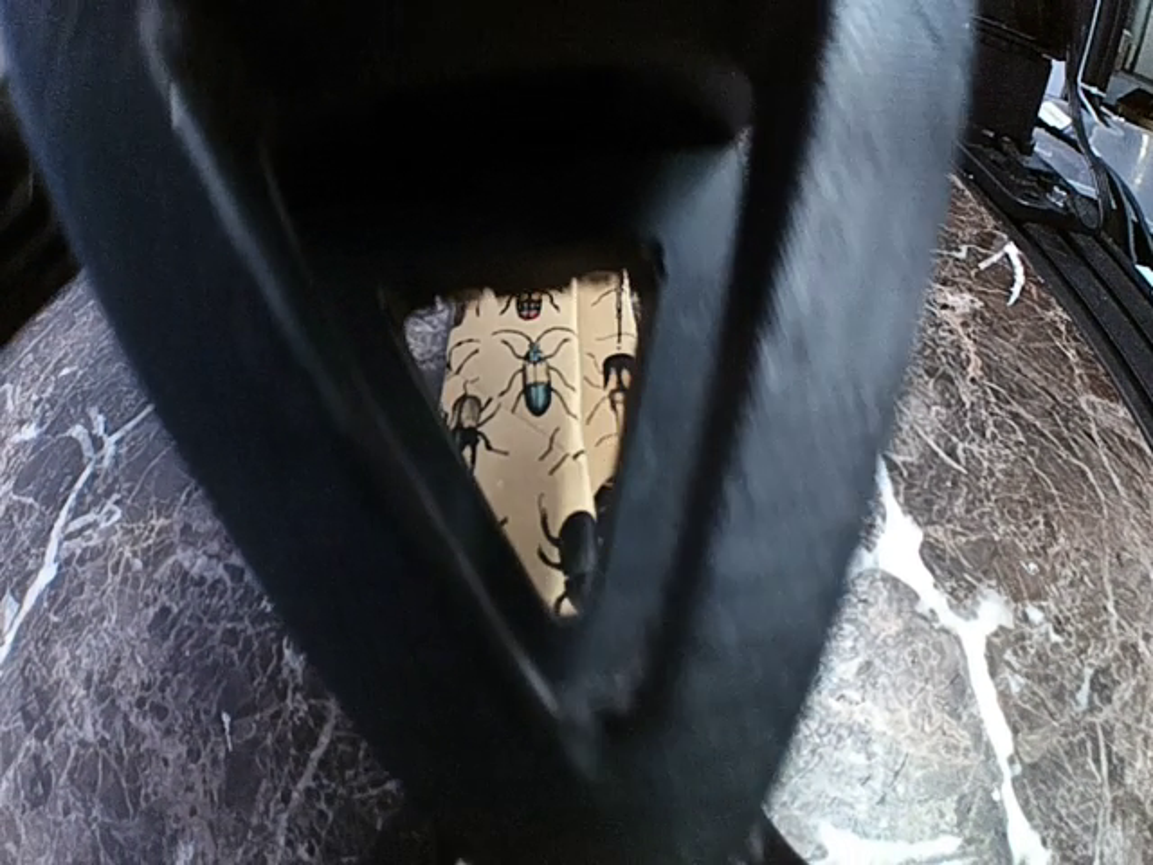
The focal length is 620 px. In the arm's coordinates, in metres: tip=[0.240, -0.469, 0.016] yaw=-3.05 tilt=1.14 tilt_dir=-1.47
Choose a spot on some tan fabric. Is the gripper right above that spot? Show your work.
Tan fabric: pixel (532, 415)
Where the gripper would land: (576, 762)
Error right in the image ≈ -0.008 m
Error up in the image ≈ 0.075 m
Image right, in the arm's axes = (cos(yaw), sin(yaw)) = (cos(-3.05), sin(-3.05)) = (-0.996, -0.091)
Image up, in the arm's axes = (-sin(yaw), cos(yaw)) = (0.091, -0.996)
Move = error right × image right + error up × image up = -0.008 × (-0.996, -0.091) + 0.075 × (0.091, -0.996) = (0.015, -0.074) m
New position = tip + move = (0.240, -0.469) + (0.015, -0.074) = (0.255, -0.543) m
Distance to move = √(0.015² + (-0.074)²) = 0.076 m
Lined up (within 0.02 m)? 0.076 ≥ 0.02, so no
